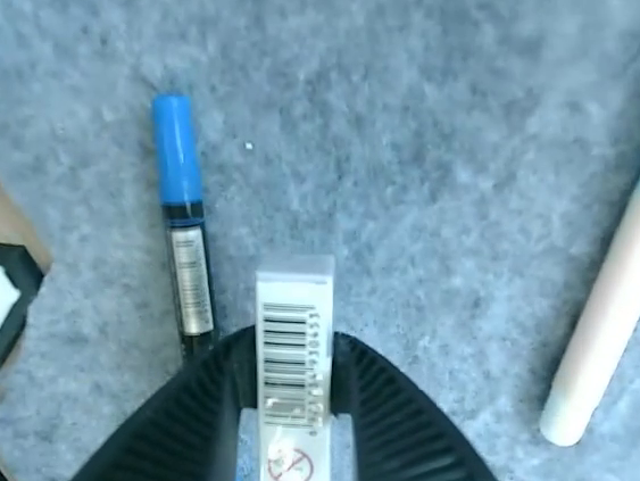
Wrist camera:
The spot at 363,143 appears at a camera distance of 13 centimetres.
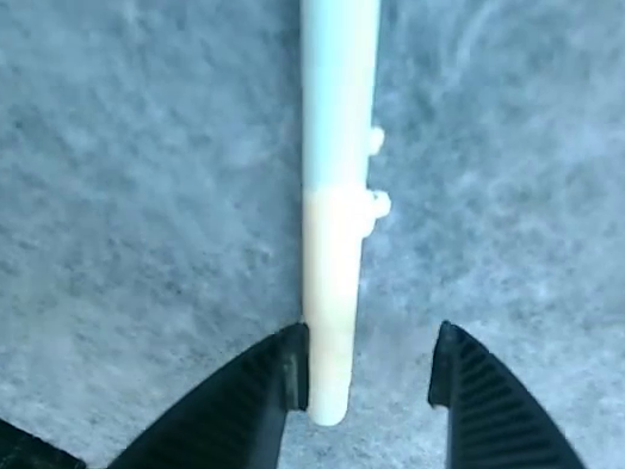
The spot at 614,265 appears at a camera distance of 12 centimetres.
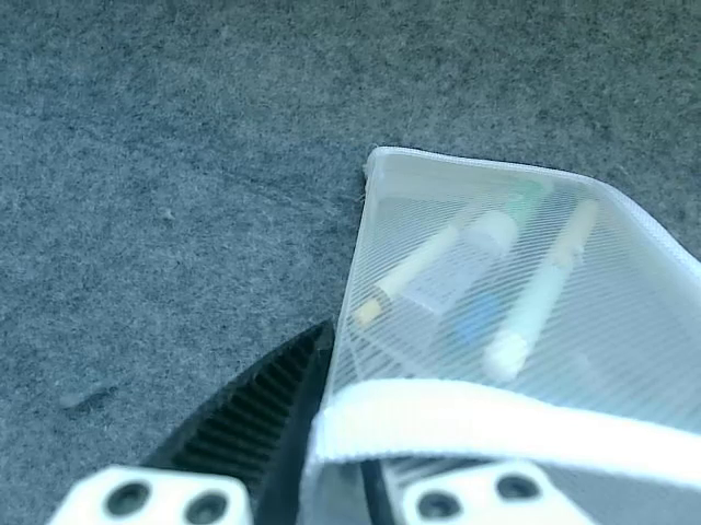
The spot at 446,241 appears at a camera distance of 25 centimetres.
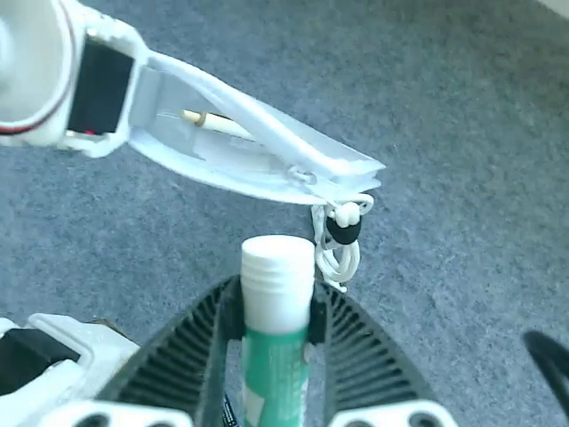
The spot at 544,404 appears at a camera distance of 31 centimetres.
